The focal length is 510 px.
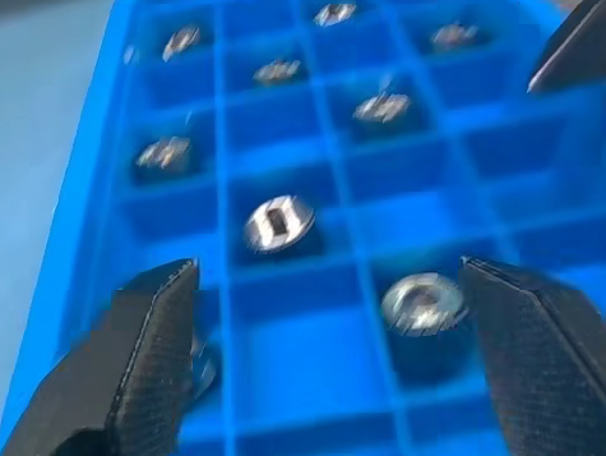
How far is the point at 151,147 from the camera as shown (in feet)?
0.79

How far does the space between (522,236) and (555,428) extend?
0.13m

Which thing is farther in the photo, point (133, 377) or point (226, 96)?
point (226, 96)

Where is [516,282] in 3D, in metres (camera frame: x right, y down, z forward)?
(0.035, 0.009, 0.083)

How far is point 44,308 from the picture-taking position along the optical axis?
0.16 m

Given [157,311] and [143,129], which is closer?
[157,311]

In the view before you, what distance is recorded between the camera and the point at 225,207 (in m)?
0.21

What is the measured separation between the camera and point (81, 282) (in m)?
0.17

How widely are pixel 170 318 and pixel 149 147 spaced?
0.581 feet

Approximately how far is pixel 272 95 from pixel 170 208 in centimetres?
8.0

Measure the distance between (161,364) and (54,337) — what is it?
96mm

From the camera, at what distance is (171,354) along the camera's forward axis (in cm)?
8.1

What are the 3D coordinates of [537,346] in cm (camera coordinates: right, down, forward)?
(3.5, 1.8, 7.6)

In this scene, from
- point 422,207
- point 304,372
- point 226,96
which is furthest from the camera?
point 226,96

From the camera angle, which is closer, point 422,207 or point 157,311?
point 157,311

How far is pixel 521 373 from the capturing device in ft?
0.27

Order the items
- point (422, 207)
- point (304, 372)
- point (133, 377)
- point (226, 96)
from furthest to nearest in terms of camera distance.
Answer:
1. point (226, 96)
2. point (422, 207)
3. point (304, 372)
4. point (133, 377)

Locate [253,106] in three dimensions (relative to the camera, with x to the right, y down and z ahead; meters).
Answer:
(-0.025, -0.061, 0.253)

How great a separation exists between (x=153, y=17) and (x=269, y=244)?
7.93 inches

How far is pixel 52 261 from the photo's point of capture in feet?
0.57

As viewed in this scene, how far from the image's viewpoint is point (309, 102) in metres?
0.26

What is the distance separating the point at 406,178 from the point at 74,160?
0.15 meters

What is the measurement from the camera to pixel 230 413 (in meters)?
0.16
